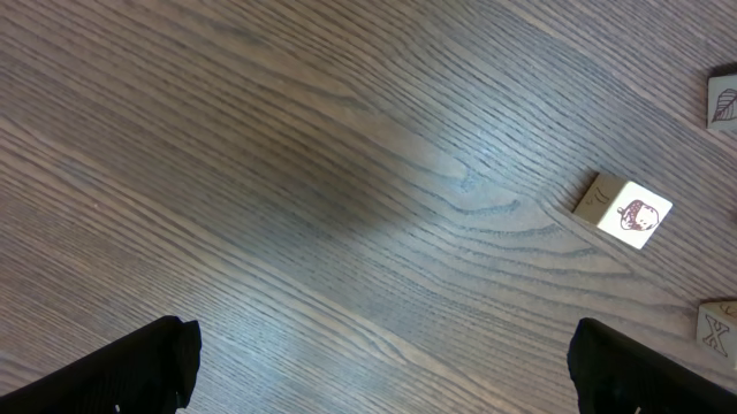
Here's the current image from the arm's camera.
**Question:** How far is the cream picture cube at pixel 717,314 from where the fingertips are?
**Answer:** Approx. 26.8cm.

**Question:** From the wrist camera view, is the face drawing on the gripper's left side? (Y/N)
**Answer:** N.

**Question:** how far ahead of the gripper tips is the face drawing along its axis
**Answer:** Approx. 11.2cm.

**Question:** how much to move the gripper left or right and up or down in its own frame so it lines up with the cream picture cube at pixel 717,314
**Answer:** Right: 22.4cm; down: 9.4cm.

